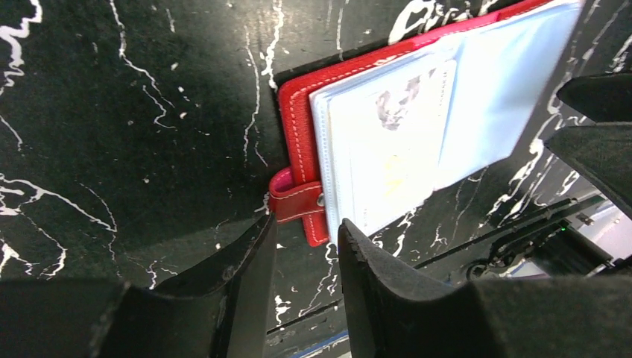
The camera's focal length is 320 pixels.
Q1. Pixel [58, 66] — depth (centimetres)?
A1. 8.5 centimetres

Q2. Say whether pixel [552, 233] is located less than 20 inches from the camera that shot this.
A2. yes

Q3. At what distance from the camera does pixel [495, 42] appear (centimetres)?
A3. 14.1 centimetres

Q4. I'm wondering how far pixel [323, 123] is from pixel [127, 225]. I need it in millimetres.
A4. 87 millimetres

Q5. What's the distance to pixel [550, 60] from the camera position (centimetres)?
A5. 16.8 centimetres

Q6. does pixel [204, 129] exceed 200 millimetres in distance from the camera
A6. no

